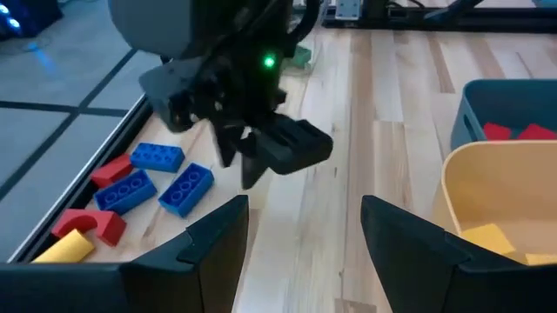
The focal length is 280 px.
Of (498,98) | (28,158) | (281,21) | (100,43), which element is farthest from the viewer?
(100,43)

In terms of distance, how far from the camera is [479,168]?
9.94 inches

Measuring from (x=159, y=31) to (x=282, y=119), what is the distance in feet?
0.36

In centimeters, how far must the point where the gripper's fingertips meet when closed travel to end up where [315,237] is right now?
21.4

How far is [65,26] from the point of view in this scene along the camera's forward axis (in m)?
2.71

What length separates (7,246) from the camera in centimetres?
125.7

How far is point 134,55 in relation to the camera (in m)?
2.27

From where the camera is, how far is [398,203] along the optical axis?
1.087 ft

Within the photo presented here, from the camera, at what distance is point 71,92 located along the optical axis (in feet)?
6.52

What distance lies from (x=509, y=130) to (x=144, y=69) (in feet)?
7.52

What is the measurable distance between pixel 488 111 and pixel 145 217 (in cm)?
46.1

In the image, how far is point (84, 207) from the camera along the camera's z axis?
1.156 feet

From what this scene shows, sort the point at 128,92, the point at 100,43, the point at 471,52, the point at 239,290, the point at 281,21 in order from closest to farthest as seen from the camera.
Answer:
1. the point at 281,21
2. the point at 239,290
3. the point at 471,52
4. the point at 128,92
5. the point at 100,43

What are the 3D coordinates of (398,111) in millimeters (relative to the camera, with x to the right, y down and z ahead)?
(181, -73, 434)

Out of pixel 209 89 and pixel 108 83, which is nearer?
pixel 209 89

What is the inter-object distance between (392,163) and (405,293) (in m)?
0.32

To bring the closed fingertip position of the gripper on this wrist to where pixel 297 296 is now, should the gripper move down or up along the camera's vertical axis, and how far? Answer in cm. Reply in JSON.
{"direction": "down", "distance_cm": 11.4}

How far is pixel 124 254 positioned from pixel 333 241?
232 millimetres

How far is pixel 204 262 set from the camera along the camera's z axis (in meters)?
0.06

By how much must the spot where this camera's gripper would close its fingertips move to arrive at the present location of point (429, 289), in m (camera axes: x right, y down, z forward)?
(0.025, 0.011, -0.044)

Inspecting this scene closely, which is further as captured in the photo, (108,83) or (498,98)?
(108,83)

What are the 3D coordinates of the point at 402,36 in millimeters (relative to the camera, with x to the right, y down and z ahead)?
(251, -253, 579)

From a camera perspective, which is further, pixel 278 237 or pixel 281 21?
pixel 278 237

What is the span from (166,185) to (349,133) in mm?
263

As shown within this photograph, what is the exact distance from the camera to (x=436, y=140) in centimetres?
39.0

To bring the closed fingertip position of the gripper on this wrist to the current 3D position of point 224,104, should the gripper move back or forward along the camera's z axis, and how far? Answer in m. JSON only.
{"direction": "forward", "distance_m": 0.107}

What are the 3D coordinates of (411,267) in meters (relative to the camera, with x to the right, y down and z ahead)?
(0.034, 0.028, 0.073)
